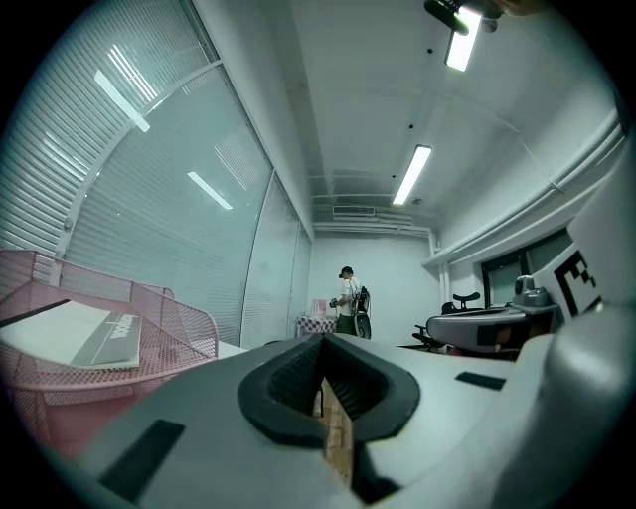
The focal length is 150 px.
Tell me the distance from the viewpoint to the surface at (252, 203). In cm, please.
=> 118.3
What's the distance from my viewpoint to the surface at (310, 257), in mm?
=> 3542
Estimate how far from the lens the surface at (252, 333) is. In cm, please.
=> 119.7
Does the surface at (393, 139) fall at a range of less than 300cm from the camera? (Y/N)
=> Y
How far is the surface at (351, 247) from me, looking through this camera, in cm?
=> 365.3
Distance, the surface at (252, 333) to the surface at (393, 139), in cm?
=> 315.8
